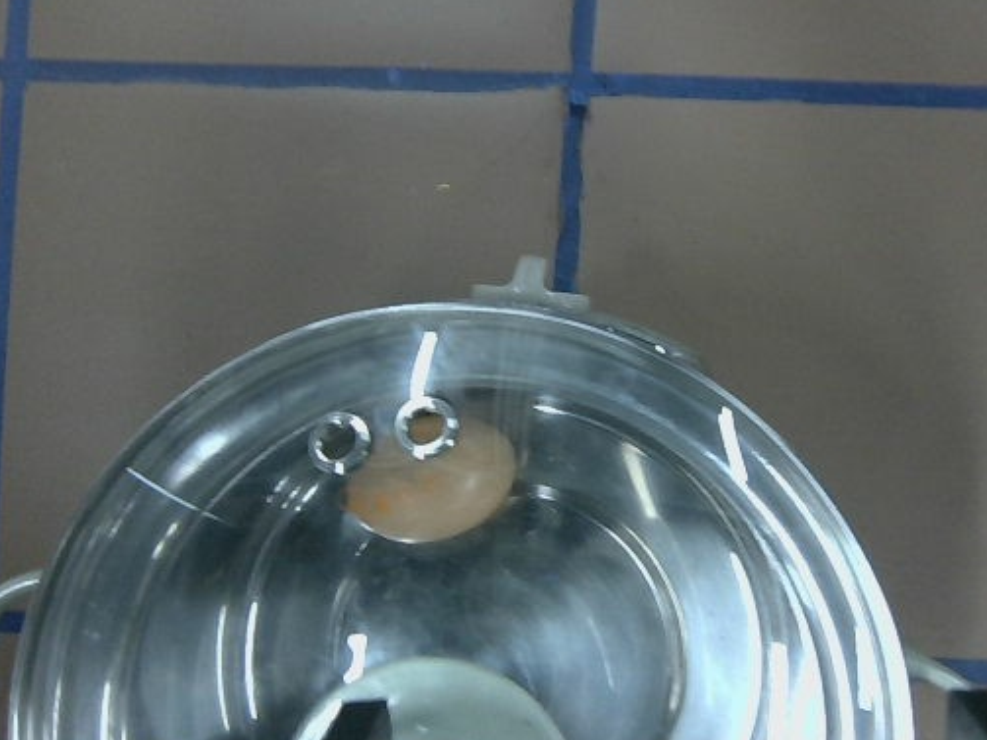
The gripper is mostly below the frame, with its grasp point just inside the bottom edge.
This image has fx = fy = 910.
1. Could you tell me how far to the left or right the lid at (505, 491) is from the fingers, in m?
0.045 m to the left.
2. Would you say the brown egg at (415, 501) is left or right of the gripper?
Left.
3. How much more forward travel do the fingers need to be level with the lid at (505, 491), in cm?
16.4 cm.
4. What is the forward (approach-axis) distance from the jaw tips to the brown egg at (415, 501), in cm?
15.5 cm.
